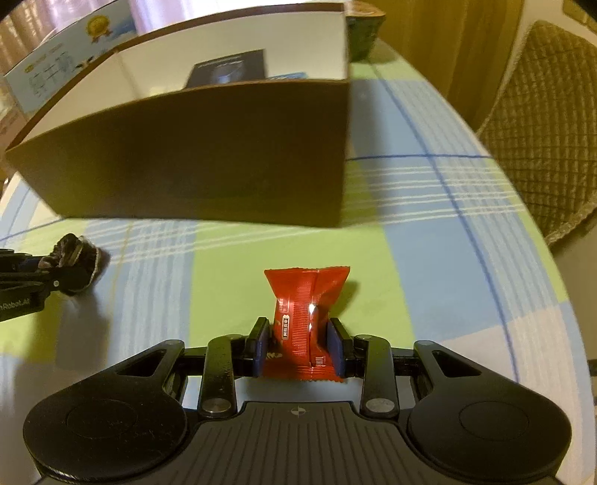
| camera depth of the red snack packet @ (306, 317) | 13 cm |
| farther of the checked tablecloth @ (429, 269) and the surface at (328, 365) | the checked tablecloth @ (429, 269) |
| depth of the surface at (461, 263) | 19 cm |
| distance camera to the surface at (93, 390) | 5 cm |
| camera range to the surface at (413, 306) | 18 cm |
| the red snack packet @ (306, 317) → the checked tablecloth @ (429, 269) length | 11 cm |
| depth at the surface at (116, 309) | 19 cm |
